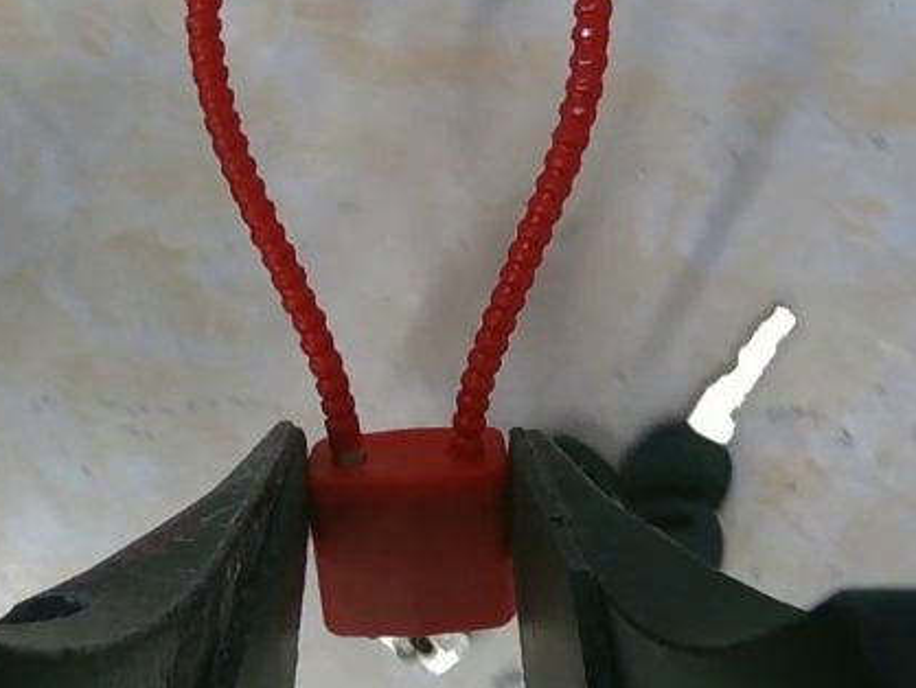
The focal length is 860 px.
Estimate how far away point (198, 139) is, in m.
0.197
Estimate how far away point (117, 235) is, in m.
0.205
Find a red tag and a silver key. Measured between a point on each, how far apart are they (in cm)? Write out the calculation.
Red tag: pixel (410, 524), depth ≈ 13.3 cm
Silver key: pixel (713, 419), depth ≈ 18.4 cm
Difference in the image plane ≈ 6.4 cm
Depth difference = 18.4 − 13.3 = 5.1 cm
Straight-line distance = √(difference in the image plane² + depth difference²) = √(6.4² + 5.1²) = 8.2 cm
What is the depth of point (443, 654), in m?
0.203
